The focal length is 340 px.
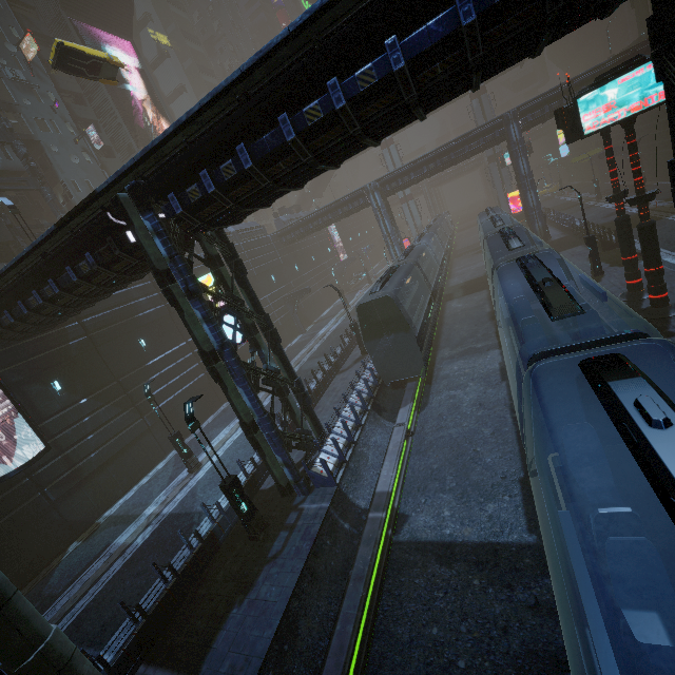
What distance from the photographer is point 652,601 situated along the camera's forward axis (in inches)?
138

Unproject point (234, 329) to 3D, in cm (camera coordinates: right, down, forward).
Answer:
(-364, -28, 1196)

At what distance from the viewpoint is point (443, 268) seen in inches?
1334

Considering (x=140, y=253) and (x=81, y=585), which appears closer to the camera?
(x=140, y=253)

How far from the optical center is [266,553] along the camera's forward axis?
36.6ft

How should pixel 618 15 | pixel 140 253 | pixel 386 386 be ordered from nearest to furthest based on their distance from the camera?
pixel 140 253
pixel 386 386
pixel 618 15

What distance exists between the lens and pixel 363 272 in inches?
2299

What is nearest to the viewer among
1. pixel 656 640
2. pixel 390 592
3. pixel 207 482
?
pixel 656 640

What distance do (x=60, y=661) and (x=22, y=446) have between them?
552 inches

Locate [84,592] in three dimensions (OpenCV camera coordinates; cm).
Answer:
(-985, 993, 1316)

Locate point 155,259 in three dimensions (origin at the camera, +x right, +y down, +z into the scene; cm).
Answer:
(-577, -246, 1070)

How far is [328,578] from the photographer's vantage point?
1016cm

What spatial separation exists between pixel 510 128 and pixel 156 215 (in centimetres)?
3243

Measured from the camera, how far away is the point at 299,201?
64.6m

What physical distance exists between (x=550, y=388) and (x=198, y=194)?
970 centimetres

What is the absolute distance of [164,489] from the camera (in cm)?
1828

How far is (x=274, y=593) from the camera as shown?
9.64 meters

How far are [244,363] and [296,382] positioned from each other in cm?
298

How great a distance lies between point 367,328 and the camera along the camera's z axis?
17734 millimetres

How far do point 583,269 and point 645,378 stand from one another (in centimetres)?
2237

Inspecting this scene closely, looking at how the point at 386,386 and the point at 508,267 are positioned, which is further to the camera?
the point at 386,386

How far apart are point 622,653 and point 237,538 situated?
11173 millimetres

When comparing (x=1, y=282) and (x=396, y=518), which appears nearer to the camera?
(x=396, y=518)
